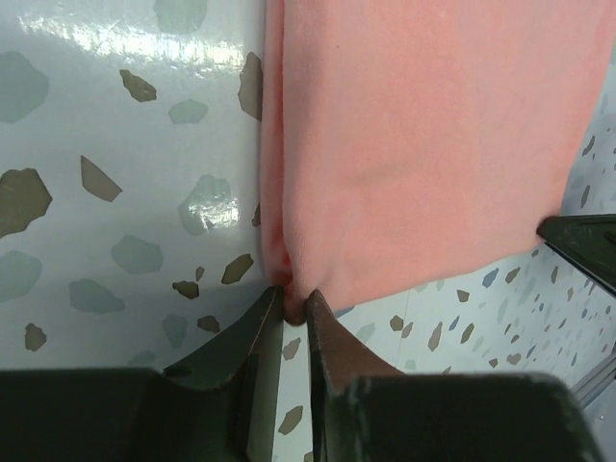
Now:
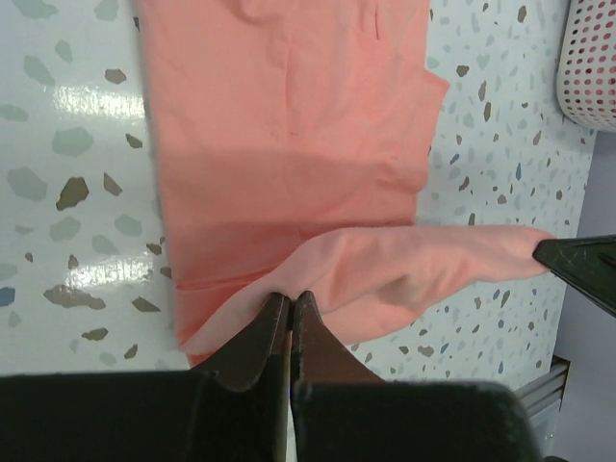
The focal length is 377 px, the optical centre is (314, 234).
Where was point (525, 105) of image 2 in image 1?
out of view
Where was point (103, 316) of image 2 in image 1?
hidden
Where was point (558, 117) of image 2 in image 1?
out of view
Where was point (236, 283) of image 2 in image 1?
hidden
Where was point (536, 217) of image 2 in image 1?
out of view
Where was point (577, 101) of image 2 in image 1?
out of view
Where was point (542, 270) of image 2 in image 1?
moved
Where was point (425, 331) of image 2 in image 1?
[517, 337]
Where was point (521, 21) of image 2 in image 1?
out of view
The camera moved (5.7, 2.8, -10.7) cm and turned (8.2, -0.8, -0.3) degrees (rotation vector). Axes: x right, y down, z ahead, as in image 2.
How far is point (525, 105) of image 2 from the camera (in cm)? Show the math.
Same point in image 1: out of view, so can't triangulate
Depth by eye ≈ 43.6 cm
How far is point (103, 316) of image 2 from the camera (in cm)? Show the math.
Same point in image 1: hidden, so can't triangulate
Depth by eye ≈ 22.4 cm
